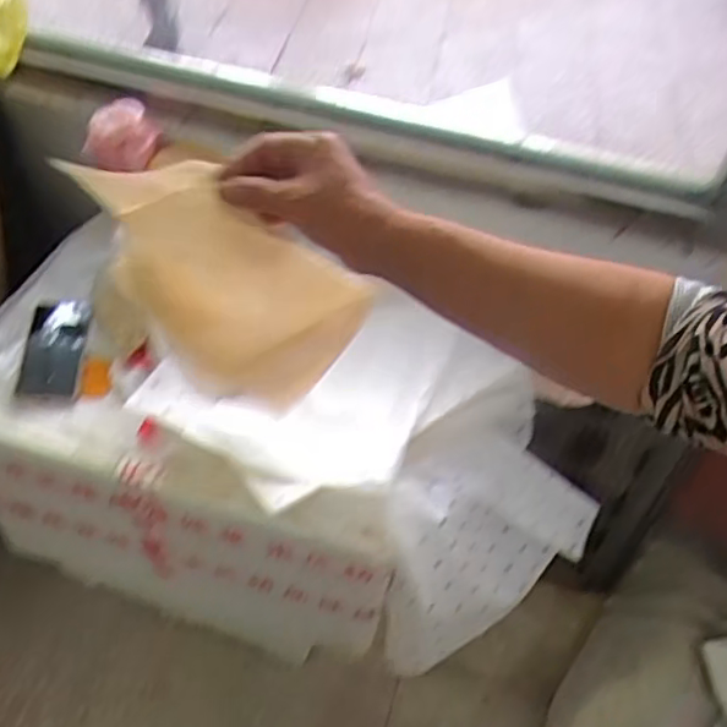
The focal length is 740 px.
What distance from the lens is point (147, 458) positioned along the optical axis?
2.886 feet

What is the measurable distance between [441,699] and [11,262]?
991 mm

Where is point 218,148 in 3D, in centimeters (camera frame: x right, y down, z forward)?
(-22.4, -33.1, 114.6)

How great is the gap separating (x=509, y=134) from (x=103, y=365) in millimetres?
1812

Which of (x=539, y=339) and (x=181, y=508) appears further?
(x=181, y=508)

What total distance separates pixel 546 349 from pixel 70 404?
2.110 feet

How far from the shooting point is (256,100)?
1055 millimetres

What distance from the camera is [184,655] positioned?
4.350 feet

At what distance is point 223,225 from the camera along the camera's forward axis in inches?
22.21

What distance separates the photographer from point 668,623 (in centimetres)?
130.2

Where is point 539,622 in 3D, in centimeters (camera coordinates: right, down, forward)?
(32.2, 47.4, 136.1)

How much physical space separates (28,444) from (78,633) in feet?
1.88

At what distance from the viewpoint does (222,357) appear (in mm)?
695

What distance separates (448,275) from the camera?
48.7 cm

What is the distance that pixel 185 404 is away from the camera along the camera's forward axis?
86.2 cm

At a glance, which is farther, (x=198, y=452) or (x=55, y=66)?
(x=55, y=66)

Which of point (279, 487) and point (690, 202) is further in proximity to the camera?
point (690, 202)

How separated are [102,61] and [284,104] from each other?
0.898ft

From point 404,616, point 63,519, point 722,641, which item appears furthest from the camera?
point 722,641

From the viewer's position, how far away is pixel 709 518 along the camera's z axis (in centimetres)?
136.5

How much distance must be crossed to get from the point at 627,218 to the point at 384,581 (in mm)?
561

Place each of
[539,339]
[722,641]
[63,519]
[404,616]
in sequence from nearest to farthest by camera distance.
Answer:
[539,339], [404,616], [63,519], [722,641]

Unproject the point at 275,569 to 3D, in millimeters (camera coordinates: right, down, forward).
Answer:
(-109, 257, 925)
